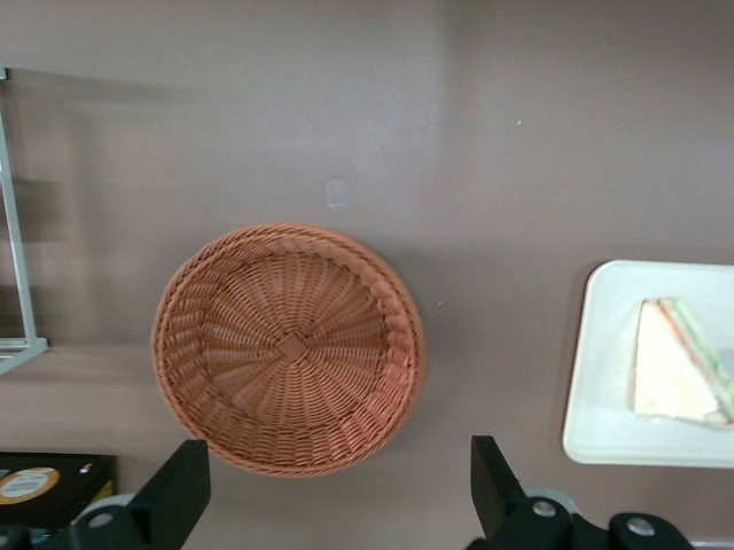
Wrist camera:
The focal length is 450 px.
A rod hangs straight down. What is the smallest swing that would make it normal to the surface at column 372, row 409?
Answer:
57 degrees
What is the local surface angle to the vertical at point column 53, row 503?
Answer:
4 degrees
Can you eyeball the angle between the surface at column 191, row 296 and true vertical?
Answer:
29 degrees
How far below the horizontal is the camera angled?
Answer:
79 degrees
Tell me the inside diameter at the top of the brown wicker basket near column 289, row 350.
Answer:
27.3 centimetres
